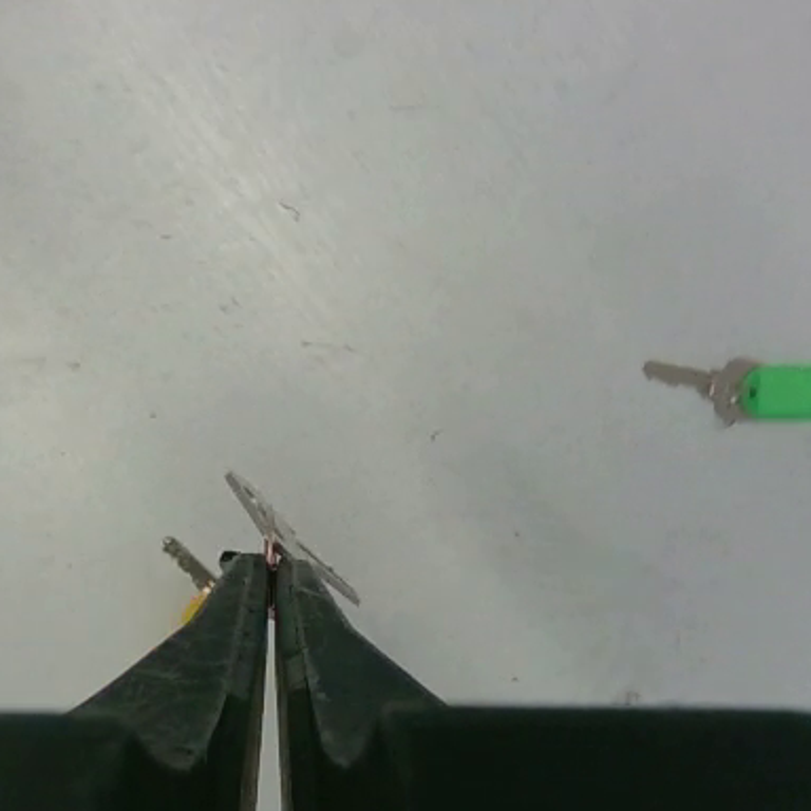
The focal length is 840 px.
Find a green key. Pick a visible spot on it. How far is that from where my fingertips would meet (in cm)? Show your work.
Where the fingertips would meet: pixel (270, 579), depth ~ 14.9 cm
Green key: pixel (771, 391), depth ~ 33.9 cm
Forward = object depth - fingertip depth = 33.9 - 14.9 = 19.0 cm
Right of the fingertips ~ 20.2 cm
Down from the fingertips ~ -5.3 cm
Total distance = sqrt(forward**2 + right**2 + down**2) = sqrt(19.0**2 + 20.2**2 + (-5.3)**2) = 28.2 cm
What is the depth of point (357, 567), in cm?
35.3
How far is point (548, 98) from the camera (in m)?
0.328
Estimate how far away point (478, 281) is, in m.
0.338
